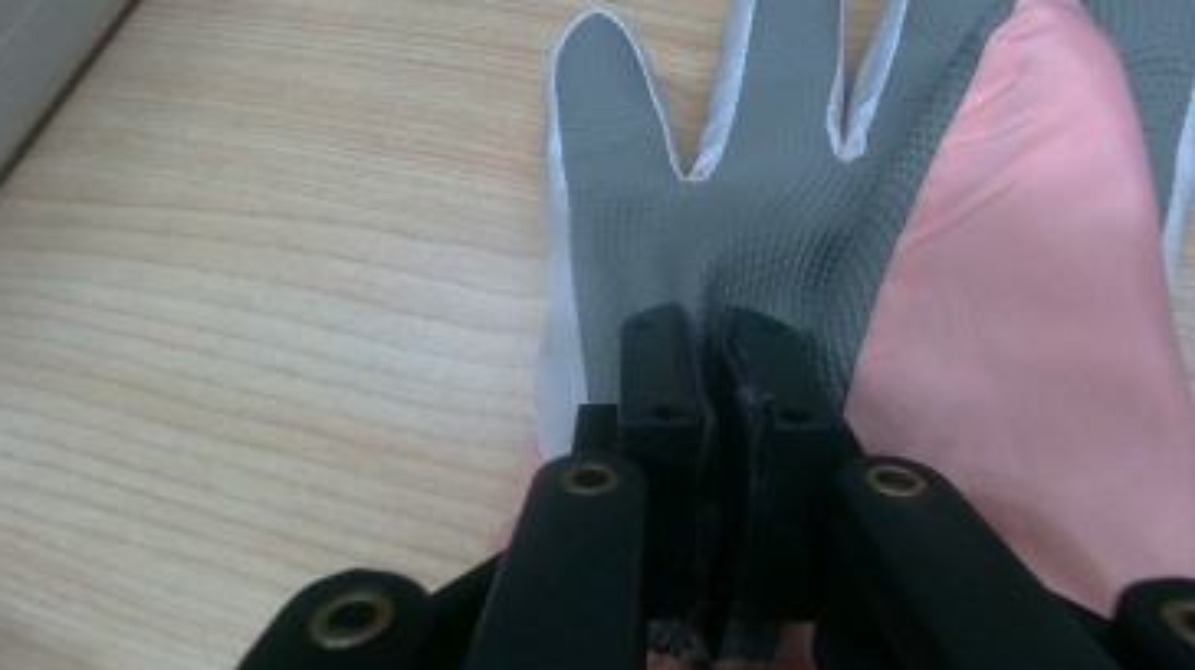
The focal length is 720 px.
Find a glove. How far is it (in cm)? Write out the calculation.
Location: (940, 221)
Edges: (553, 274), (1167, 278)
Size in the image = √((1167 - 553)² + (278 - 274)²) = 614 px
True size ≈ 9.5 cm
Depth = focal length × true size / size in the image = 720 × 9.5 / 614 = 11.1 cm
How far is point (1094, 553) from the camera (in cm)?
9.1
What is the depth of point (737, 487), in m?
0.082
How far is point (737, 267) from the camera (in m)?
0.132
